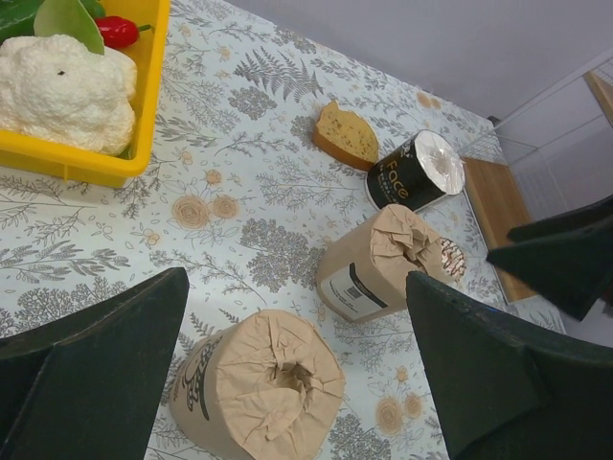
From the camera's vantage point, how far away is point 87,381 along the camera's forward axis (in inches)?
3.20

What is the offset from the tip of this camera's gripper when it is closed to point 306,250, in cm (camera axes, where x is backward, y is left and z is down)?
(-31.7, -1.1, 0.3)

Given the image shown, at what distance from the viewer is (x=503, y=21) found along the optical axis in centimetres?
67.9

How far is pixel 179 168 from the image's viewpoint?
0.418 metres

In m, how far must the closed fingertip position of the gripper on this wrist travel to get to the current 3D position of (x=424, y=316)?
0.050

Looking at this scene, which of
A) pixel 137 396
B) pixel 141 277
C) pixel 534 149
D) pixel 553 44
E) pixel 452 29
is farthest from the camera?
pixel 534 149

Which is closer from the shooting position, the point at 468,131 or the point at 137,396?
the point at 137,396

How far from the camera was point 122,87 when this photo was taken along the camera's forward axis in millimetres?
339

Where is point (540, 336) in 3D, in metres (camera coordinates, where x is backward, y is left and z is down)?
(-0.080, -0.052, 0.022)

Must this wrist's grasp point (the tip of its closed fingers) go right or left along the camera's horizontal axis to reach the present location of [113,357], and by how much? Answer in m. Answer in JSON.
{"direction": "left", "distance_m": 0.044}

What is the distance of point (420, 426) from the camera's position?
0.455 metres

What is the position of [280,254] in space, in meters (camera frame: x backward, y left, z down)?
(-0.444, 0.022, 0.025)

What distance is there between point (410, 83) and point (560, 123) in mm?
332

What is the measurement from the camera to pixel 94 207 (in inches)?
13.99

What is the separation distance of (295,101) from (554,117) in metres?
0.612

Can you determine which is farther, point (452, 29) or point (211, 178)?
point (452, 29)

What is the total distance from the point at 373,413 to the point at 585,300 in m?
0.255

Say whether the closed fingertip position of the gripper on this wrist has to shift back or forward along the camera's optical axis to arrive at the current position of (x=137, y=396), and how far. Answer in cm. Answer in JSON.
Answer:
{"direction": "back", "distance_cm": 4.3}

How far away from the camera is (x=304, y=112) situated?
22.10 inches

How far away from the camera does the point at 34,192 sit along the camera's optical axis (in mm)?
334

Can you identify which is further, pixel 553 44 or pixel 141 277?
pixel 553 44

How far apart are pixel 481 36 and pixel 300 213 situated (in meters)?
0.537

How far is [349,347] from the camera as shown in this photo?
44.4 centimetres

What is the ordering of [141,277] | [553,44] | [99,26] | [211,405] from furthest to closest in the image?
[553,44], [99,26], [141,277], [211,405]

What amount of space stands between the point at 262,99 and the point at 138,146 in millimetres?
240

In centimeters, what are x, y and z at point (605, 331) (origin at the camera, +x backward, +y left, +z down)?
(-70.1, -58.0, 18.4)

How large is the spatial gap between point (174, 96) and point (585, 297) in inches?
17.88
